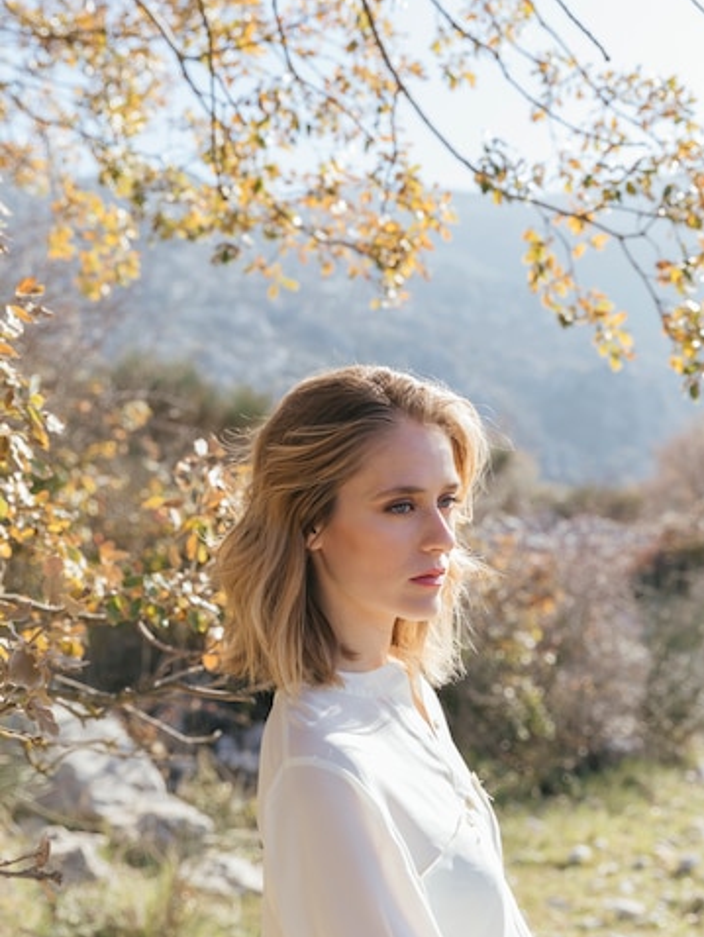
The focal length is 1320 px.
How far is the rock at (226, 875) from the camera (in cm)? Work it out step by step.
Edge pixels: (181, 868), (262, 885)
Physical size ≈ 34.5 cm
Size in the image = sqrt((262 - 181)^2 + (885 - 868)^2) = 83 px
Distance from the camera = focal length * physical size / size in the image = 1320 * 34.5 / 83 = 548.7 cm
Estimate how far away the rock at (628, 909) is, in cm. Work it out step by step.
Edge pixels: (612, 908), (645, 908)
Physical size ≈ 14.5 cm
Size in the image = 645 - 612 = 33 px
Distance from the camera = focal length * physical size / size in the image = 1320 * 14.5 / 33 = 580.0 cm
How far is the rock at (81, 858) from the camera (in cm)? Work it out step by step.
Edge pixels: (51, 865), (110, 865)
Physical size ≈ 22.6 cm
Size in the image = 110 - 51 = 59 px
Distance from the camera = focal length * physical size / size in the image = 1320 * 22.6 / 59 = 505.6 cm
